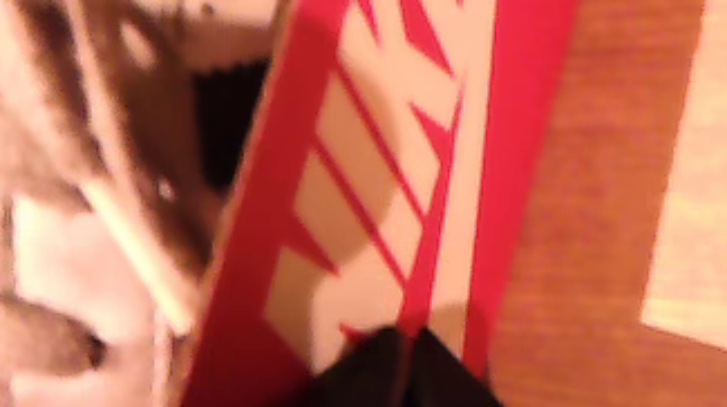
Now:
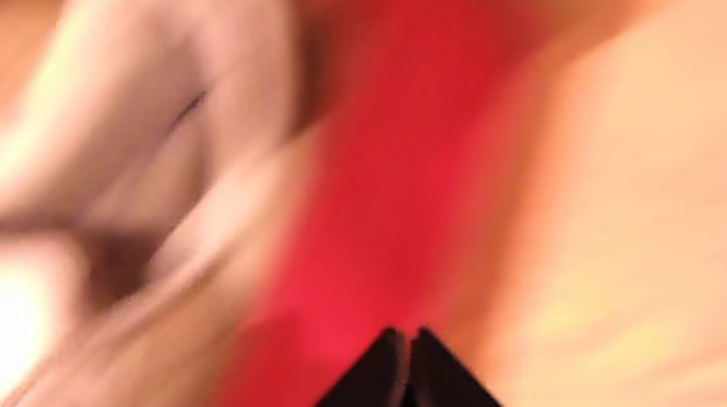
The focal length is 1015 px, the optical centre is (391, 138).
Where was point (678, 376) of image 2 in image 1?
out of view
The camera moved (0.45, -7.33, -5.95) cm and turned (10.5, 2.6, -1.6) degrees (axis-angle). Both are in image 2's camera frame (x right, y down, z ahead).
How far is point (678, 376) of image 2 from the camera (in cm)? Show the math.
In image 1: out of view, so can't triangulate
Estimated depth ≈ 25.1 cm
